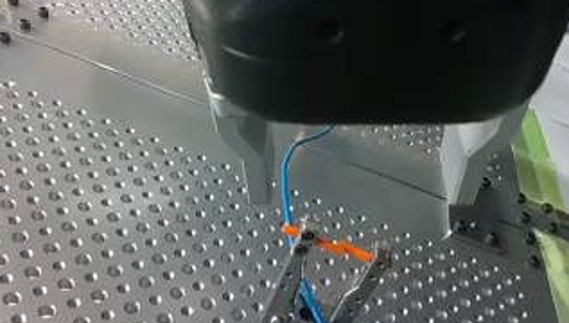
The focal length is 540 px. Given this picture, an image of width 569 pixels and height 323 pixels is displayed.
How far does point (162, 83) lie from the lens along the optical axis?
507 millimetres

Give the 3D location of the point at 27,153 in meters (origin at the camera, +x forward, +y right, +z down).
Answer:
(0.395, -0.178, -0.006)

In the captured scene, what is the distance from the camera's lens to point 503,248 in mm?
469

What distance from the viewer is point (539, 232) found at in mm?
502

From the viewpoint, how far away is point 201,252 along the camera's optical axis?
0.377 metres

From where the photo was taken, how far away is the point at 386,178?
0.498 m

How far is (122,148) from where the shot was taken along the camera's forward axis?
426mm

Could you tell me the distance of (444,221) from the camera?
0.475 metres

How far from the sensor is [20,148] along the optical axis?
1.301ft

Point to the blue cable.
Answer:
(286, 178)

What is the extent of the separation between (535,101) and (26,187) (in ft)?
2.128

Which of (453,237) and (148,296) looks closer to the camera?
(148,296)

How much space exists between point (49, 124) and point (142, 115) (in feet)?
0.235

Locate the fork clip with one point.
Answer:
(358, 293)

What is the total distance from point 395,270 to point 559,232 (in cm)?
21.1

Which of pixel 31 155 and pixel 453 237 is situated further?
pixel 453 237

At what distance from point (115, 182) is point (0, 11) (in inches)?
9.31

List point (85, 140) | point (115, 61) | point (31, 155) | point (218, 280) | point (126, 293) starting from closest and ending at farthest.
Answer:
1. point (126, 293)
2. point (218, 280)
3. point (31, 155)
4. point (85, 140)
5. point (115, 61)

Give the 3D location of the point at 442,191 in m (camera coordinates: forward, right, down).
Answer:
(0.509, 0.150, 0.028)
